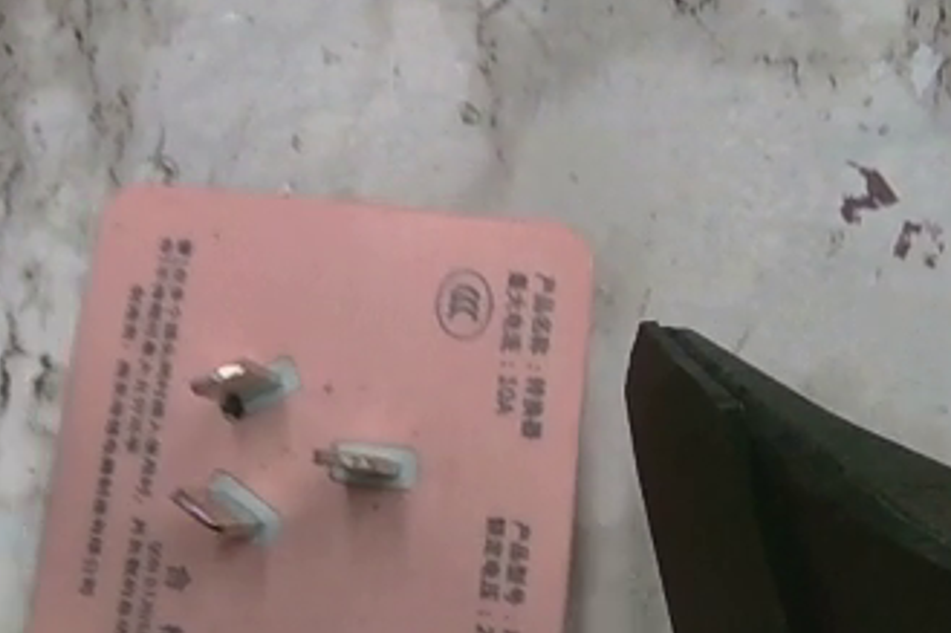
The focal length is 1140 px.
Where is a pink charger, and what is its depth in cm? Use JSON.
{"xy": [310, 504], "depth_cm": 12.6}
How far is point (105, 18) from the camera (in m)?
0.207
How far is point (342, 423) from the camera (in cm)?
12.7
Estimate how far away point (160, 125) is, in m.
0.201
